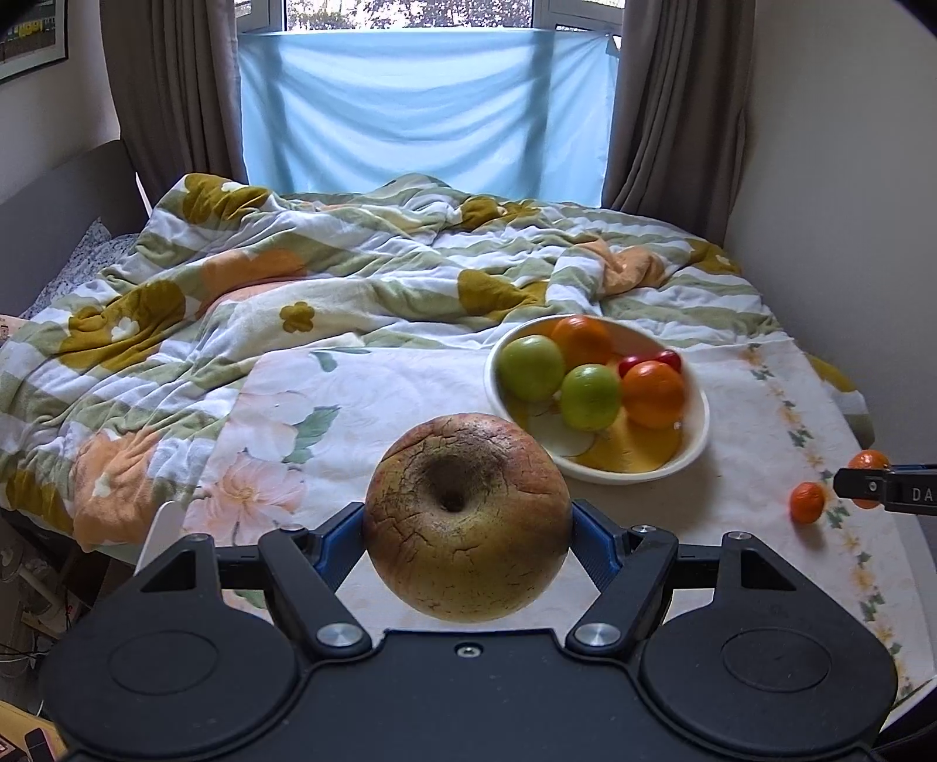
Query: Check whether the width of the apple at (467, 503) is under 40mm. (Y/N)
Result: N
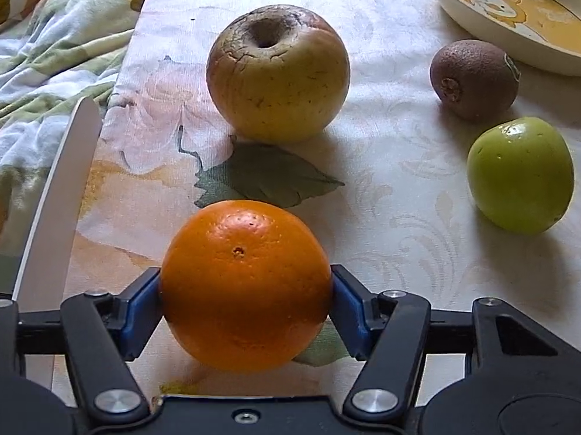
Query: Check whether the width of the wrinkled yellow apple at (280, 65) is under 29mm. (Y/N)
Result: N
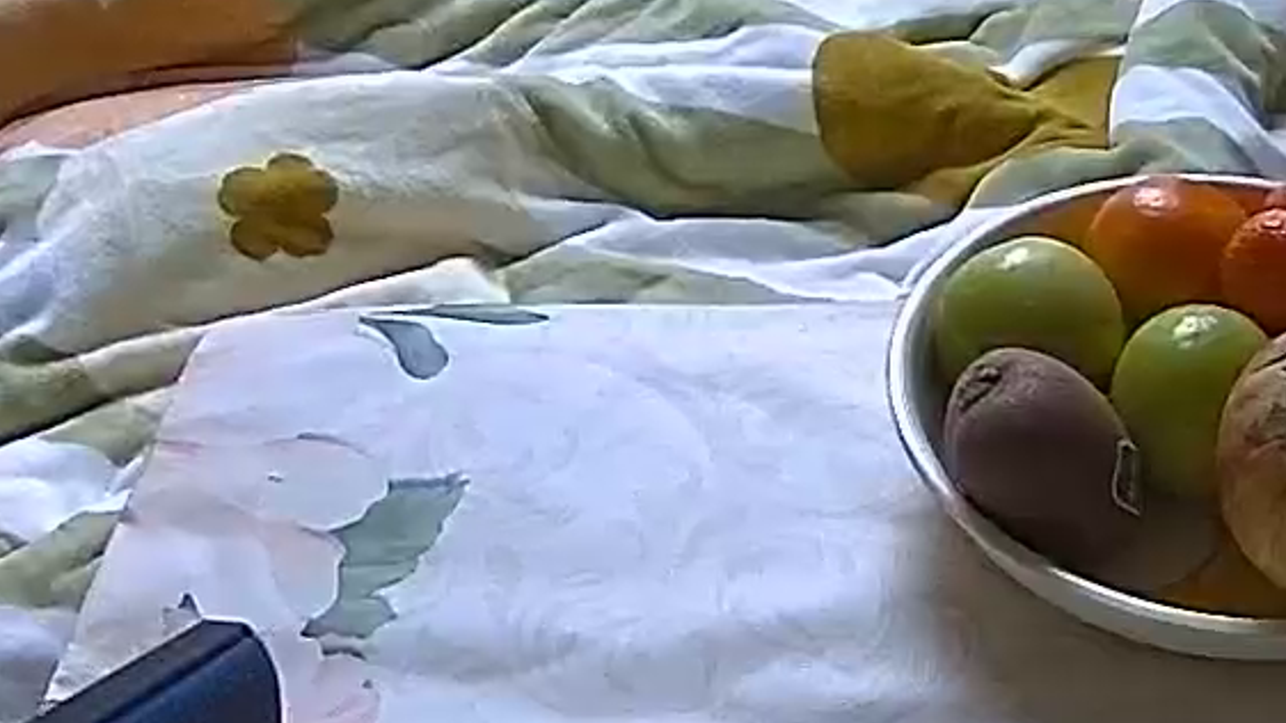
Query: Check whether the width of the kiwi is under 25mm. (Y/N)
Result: N
